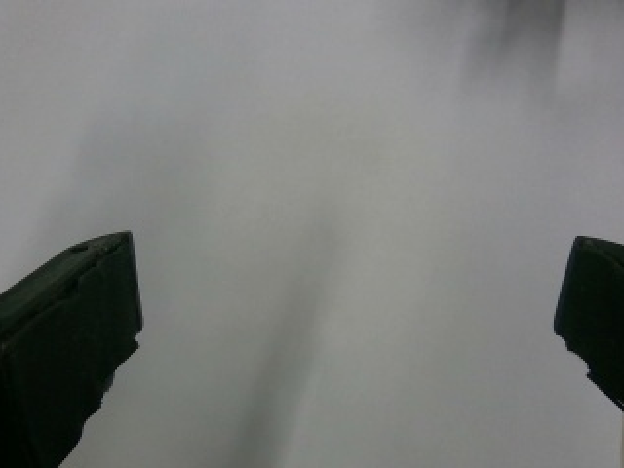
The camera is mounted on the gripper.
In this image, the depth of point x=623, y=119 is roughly 262mm.
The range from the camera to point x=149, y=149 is 216mm.
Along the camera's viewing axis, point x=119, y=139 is 215mm out.
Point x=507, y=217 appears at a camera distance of 235mm.
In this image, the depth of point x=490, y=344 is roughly 214mm.
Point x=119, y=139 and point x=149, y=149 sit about 16mm from each other.
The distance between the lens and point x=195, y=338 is 195mm.
